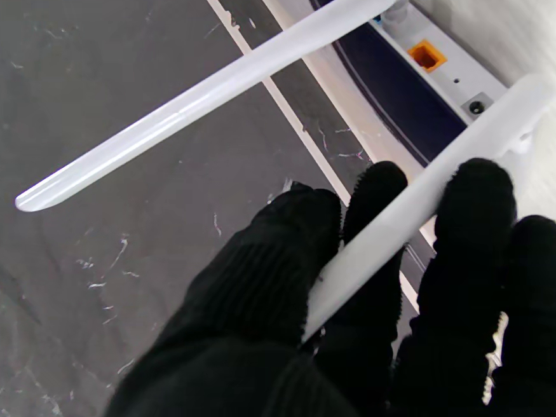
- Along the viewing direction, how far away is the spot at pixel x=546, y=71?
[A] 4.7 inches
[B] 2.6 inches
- [A] 4.7 inches
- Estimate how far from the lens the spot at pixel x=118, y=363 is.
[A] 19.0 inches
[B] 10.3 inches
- [A] 19.0 inches
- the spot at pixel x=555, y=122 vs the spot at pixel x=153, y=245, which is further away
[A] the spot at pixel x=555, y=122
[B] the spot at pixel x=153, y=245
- [B] the spot at pixel x=153, y=245
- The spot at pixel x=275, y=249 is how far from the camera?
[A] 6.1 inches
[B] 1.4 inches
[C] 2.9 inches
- [C] 2.9 inches
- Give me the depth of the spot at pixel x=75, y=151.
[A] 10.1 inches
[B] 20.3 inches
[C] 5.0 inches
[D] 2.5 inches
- [B] 20.3 inches
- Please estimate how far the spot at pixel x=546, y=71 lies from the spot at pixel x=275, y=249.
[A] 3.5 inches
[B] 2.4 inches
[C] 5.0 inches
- [C] 5.0 inches
